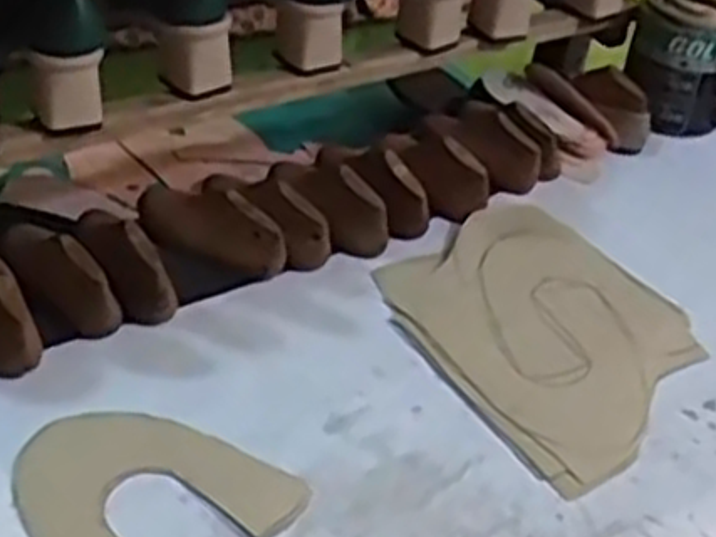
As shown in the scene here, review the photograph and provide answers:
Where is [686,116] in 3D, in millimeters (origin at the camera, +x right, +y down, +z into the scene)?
(340, -157, 1155)

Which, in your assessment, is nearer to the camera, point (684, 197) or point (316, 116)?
point (684, 197)

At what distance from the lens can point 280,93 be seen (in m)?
0.96

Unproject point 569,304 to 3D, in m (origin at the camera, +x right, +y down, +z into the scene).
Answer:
(0.171, 0.029, 0.907)

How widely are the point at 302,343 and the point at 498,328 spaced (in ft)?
0.51

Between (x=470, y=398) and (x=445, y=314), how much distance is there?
0.274ft

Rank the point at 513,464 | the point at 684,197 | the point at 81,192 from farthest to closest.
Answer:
the point at 81,192 → the point at 684,197 → the point at 513,464

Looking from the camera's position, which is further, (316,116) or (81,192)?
(316,116)

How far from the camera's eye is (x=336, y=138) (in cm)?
134.2

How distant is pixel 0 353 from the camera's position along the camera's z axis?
782mm

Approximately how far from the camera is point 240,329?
2.786 ft

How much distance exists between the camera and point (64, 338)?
2.690 feet

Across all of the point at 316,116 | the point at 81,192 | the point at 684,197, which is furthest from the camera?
the point at 316,116

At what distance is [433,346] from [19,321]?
11.97 inches

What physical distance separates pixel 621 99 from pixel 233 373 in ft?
1.72

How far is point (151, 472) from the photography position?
733 mm

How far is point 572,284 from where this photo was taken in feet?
3.05

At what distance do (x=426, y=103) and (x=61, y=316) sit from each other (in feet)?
2.20

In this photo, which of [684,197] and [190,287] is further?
[684,197]

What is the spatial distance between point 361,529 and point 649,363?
0.29 m

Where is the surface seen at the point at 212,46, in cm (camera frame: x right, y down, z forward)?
(-11.8, -18.0, 90.7)

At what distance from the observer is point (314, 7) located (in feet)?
3.15

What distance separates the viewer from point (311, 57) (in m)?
0.97
